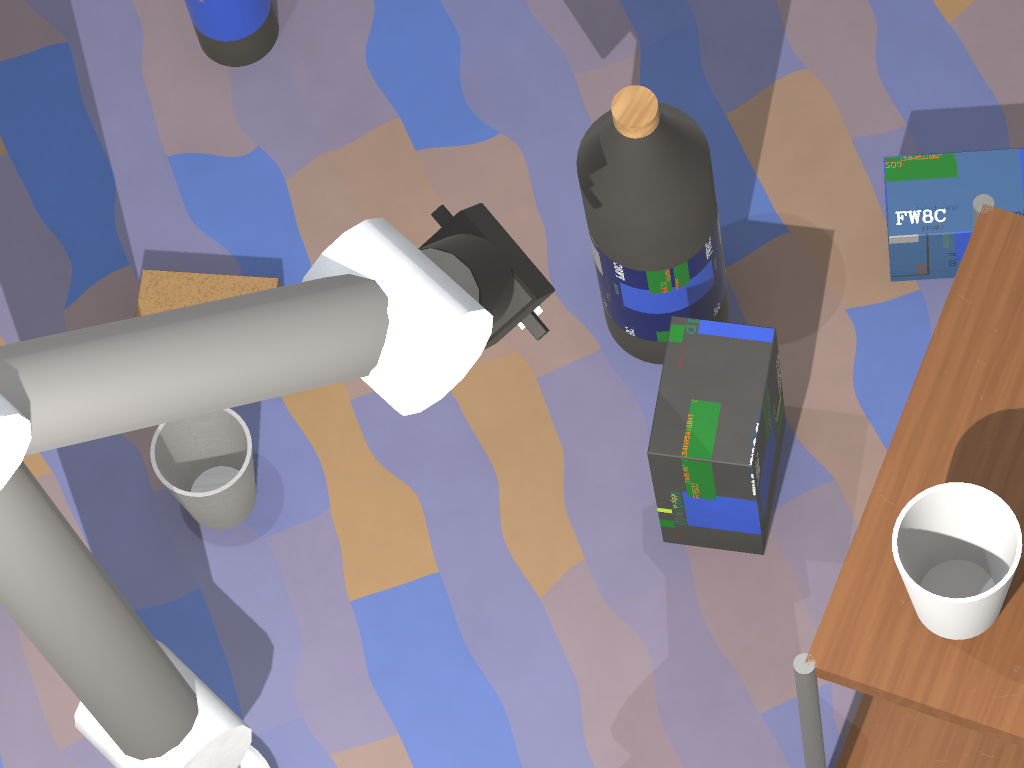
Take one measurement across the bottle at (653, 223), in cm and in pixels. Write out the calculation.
Physical size ≈ 8.7 cm
Edges: (589, 236), (717, 211)
Apparent size = √((717 - 589)² + (236 - 211)²) = 130 px
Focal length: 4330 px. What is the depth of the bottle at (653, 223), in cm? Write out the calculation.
Depth = focal length · physical size / apparent size = 4330 · 8.7 / 130 = 289.8 cm
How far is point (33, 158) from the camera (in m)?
3.143
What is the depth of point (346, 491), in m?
3.014
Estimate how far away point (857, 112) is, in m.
3.092
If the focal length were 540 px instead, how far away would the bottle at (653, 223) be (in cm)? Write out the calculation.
Depth = focal length · physical size / apparent size = 540 · 8.7 / 130 = 36.1 cm
